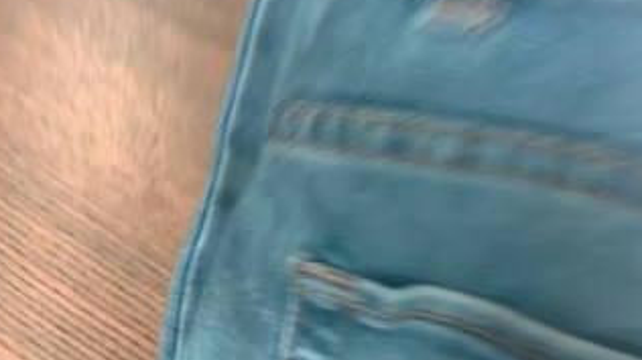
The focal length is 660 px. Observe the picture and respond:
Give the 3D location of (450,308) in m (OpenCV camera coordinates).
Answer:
(0.035, 0.036, 0.190)

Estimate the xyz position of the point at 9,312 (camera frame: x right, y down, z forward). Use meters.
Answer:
(-0.091, 0.038, 0.179)

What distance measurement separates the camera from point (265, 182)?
0.187 meters

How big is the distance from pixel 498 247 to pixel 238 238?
2.82 inches

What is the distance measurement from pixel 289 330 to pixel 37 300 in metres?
0.074

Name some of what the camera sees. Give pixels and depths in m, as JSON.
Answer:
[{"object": "folded light blue jeans", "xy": [529, 177], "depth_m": 0.192}]

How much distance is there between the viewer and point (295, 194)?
0.614 ft

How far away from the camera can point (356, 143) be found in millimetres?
189

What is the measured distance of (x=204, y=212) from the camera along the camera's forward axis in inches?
7.28

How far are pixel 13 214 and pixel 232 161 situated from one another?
6.6 centimetres

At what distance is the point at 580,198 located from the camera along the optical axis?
0.193 metres

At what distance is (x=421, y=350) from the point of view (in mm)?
189

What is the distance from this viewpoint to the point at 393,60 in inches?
7.49

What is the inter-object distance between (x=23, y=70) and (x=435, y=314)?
13.6 centimetres

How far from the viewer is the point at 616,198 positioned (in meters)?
0.194
